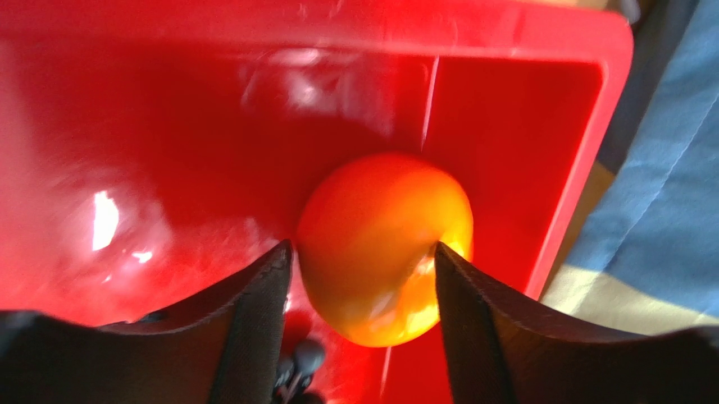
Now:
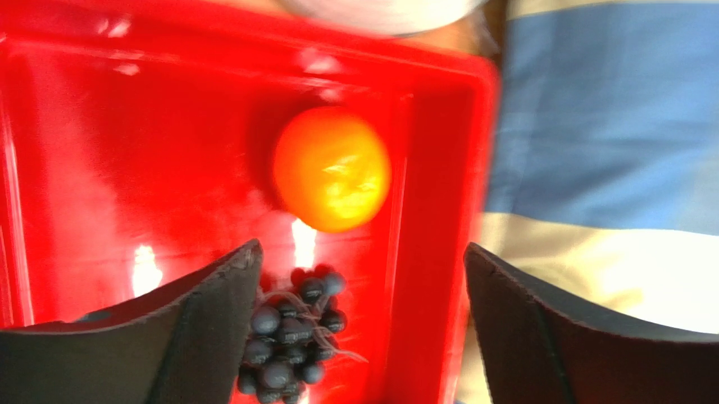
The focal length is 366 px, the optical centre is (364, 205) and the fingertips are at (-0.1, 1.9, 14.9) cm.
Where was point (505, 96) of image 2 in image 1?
[648, 112]
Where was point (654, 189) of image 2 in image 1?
out of view
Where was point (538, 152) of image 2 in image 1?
[674, 203]
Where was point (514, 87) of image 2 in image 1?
[664, 98]
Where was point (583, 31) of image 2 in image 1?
out of view
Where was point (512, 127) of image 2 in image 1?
[645, 160]
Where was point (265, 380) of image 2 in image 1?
out of view
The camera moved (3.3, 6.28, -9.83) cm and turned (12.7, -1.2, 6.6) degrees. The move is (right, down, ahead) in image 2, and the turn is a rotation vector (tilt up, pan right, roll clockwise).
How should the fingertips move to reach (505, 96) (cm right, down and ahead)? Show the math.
Match in image 1: (648, 112)
Lens distortion: small
With the camera's turn undone = (648, 112) rotated by (-12.7, 1.2, -6.6) degrees = (641, 163)
Disparity in x = 641 - 505 = 136 px
Pixels from centre = 641 - 364 = 277 px
Depth = (focal length * move right - pixels from centre * move ahead) / disparity = (366 * 3.3 - 277 * (-9.83)) / 136 = (1207.8 - (-2722.91)) / 136 = 3930.71 / 136 = 28.9 cm
Right of the camera = (x - centre x) * depth / focal length = (505 - 364) * 28.9 / 366 = 11.1 cm
Down from the camera = (y - centre y) * depth / focal length = (96 - 205) * 28.9 / 366 = -8.6 cm
From the fingertips = (right, down, depth) - fingertips = (11.1, -8.6, 28.9) - (-0.1, 1.9, 14.9) = (11.2, -10.5, 14.0) cm
Would closing now pinch that exact spot? no
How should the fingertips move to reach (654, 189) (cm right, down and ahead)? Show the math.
Match in image 1: out of view, so can't triangulate
Estimated depth: about 26.2 cm
Right of the camera: about 21.0 cm
Down from the camera: about -1.2 cm
From the fingertips = (right, down, depth) - fingertips = (21.0, -1.2, 26.2) - (-0.1, 1.9, 14.9) = (21.1, -3.1, 11.3) cm
Would closing now pinch that exact spot? no
